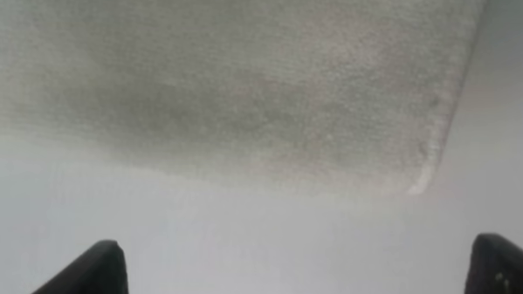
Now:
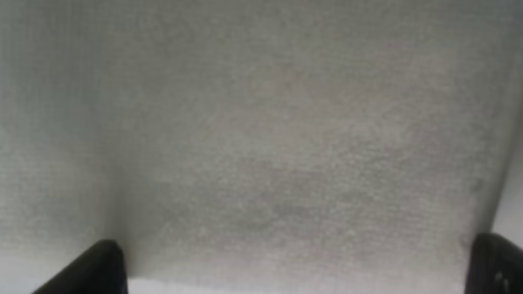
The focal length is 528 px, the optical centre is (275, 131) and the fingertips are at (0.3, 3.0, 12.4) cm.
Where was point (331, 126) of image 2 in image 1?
[315, 46]
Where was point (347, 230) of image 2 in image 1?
[326, 135]
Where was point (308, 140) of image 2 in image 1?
[296, 58]
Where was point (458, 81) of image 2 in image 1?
[422, 14]
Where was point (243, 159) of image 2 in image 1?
[239, 70]
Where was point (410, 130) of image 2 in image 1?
[382, 53]
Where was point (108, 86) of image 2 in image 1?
out of view
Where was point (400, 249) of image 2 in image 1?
[369, 152]
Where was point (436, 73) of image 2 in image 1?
[405, 6]
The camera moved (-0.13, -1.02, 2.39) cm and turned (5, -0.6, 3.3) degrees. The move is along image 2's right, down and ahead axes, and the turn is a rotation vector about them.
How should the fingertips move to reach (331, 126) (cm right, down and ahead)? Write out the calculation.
Same point in image 1: (315, 46)
Lens distortion: small
Without the rotation = (315, 46) rotated by (-5, 0.6, -3.3) degrees = (317, 90)
Disparity in y = 90 - 126 = -36 px
Pixels from centre = 90 - 131 = -41 px
Depth = (focal length · move down - pixels from centre · move ahead) / disparity = (528 · (-1.02) - (-41) · 2.39) / (-36) = (-538.56 - (-97.99)) / (-36) = -440.57 / (-36) = 12.2 cm
Right of the camera = (x - centre x) · depth / focal length = (331 - 275) · 12.2 / 528 = 1.3 cm
Down from the camera = (y - centre y) · depth / focal length = (126 - 131) · 12.2 / 528 = -0.1 cm
Offset = (right, down, depth) - fingertips = (1.3, -0.1, 12.2) - (0.3, 3.0, 12.4) = (1.0, -3.1, -0.2) cm
Is that point where the fingertips would close? no
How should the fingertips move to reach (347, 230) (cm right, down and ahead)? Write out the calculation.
Same point in image 1: (326, 135)
Lens distortion: small
Without the rotation = (326, 135) rotated by (-5, 0.6, -3.3) degrees = (333, 178)
Disparity in y = 178 - 230 = -52 px
Pixels from centre = 178 - 131 = 47 px
Depth = (focal length · move down - pixels from centre · move ahead) / disparity = (528 · (-1.02) - 47 · 2.39) / (-52) = (-538.56 - 112.33) / (-52) = -650.89 / (-52) = 12.5 cm
Right of the camera = (x - centre x) · depth / focal length = (347 - 275) · 12.5 / 528 = 1.7 cm
Down from the camera = (y - centre y) · depth / focal length = (230 - 131) · 12.5 / 528 = 2.3 cm
Offset = (right, down, depth) - fingertips = (1.7, 2.3, 12.5) - (0.3, 3.0, 12.4) = (1.4, -0.7, 0.1) cm
Is that point where the fingertips would close? yes
